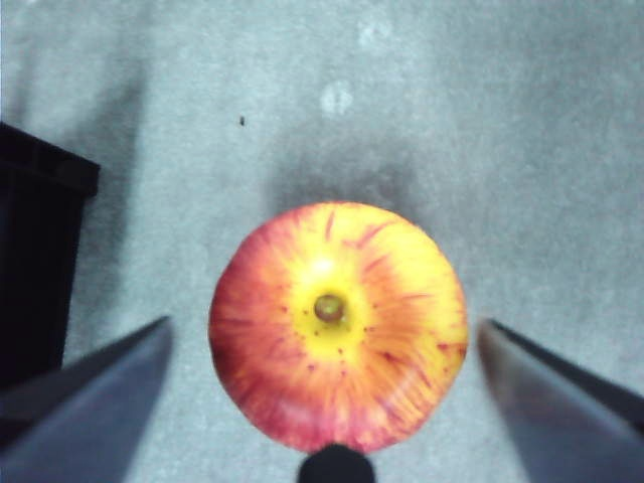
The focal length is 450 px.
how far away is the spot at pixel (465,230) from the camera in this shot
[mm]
176
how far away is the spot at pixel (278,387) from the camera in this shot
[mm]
111
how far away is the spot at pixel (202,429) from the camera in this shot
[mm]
182
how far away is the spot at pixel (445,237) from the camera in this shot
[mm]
176
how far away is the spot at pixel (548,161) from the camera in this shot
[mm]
174
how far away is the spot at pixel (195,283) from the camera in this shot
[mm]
189
